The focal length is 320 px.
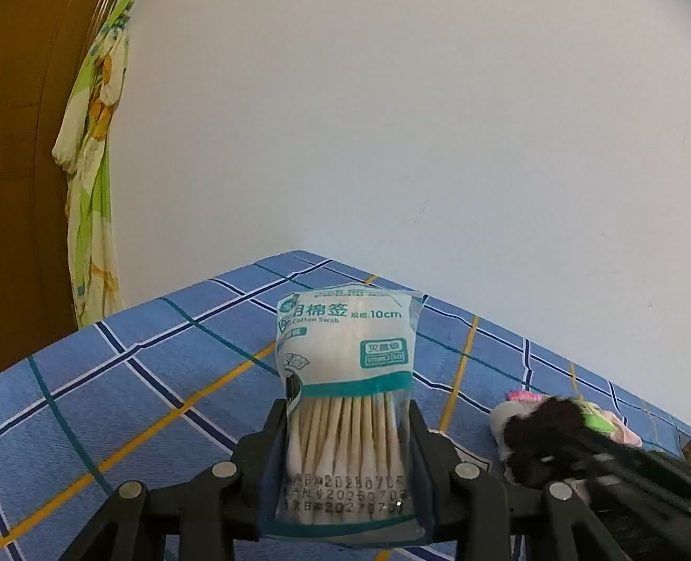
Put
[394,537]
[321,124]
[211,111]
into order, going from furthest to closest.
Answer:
[211,111], [321,124], [394,537]

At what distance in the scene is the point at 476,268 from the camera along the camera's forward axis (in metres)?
0.412

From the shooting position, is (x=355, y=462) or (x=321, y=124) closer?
(x=355, y=462)

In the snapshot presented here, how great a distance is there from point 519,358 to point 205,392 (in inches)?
13.98

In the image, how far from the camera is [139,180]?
68.2 centimetres

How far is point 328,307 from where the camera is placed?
0.126 m

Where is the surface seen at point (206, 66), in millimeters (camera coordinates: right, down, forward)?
(-275, -448, 511)

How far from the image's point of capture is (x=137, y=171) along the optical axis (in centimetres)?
67.8

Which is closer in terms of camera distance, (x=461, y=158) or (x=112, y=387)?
(x=112, y=387)

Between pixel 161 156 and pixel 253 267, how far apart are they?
1.467 feet

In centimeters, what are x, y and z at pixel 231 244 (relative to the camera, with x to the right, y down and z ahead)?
(-21.5, -7.2, 58.9)

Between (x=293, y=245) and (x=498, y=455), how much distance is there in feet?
1.407

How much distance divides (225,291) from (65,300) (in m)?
0.909

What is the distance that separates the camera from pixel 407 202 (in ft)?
1.414

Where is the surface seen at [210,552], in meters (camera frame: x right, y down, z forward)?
(-0.026, 0.051, 0.041)

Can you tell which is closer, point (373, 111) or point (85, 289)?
point (373, 111)

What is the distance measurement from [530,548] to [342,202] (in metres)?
0.462

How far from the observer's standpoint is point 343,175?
0.459 meters

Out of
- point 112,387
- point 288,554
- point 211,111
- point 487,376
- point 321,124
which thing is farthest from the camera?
point 211,111

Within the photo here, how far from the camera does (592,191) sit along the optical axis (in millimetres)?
315

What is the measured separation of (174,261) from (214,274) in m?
0.147

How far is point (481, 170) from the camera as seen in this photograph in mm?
377

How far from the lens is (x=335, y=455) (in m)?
0.084
